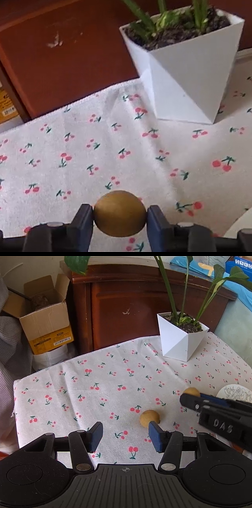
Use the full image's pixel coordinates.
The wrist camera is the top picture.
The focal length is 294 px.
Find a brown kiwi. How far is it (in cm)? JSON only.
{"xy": [119, 213], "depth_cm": 13.5}
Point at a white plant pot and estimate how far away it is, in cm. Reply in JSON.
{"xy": [184, 67], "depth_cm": 20.7}
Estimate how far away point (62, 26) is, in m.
0.263
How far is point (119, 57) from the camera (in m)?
0.294
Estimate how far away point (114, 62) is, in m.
0.298
